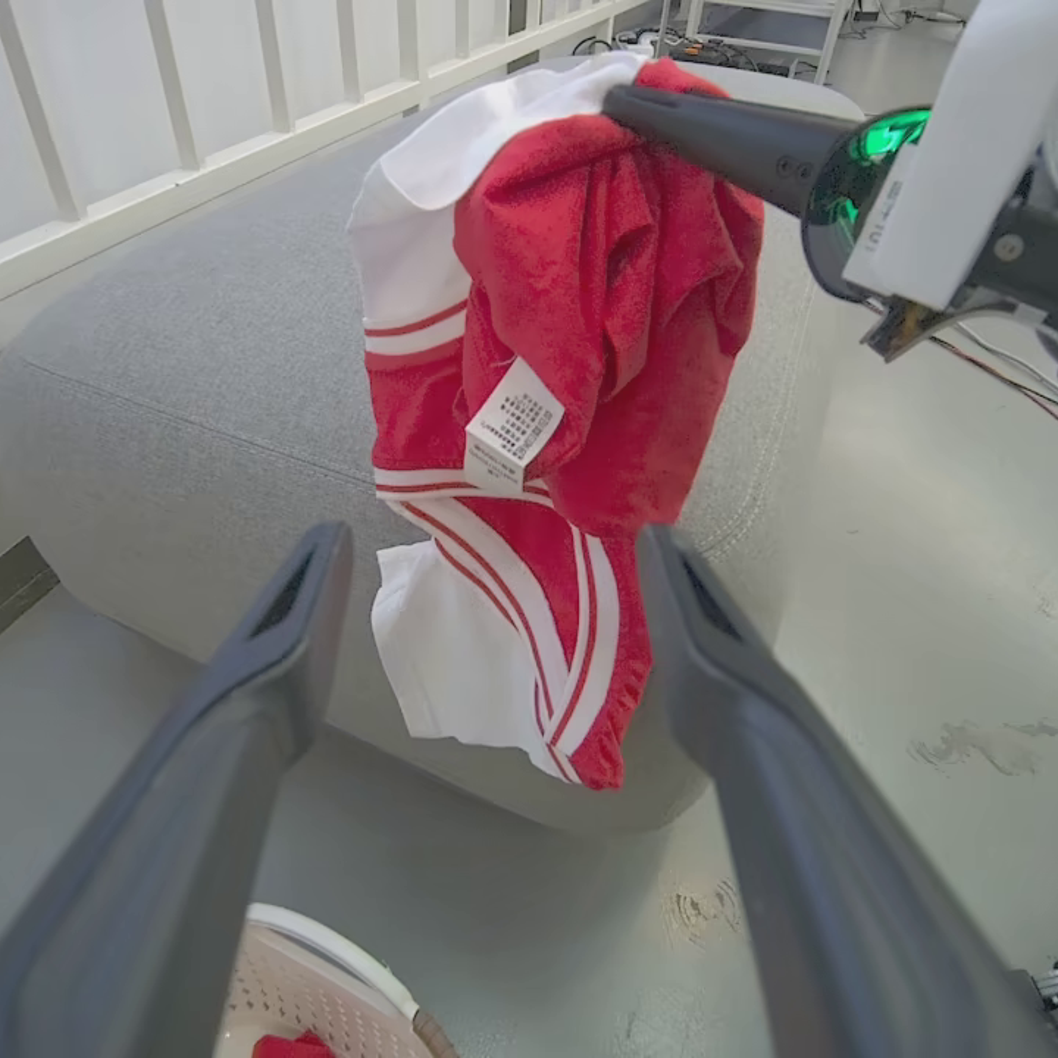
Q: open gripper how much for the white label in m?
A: Approximately 0.023m.
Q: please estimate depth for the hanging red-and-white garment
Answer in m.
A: I'd estimate 0.217m.
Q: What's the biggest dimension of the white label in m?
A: Roughly 0.042m.
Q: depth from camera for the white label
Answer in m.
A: Close to 0.221m.
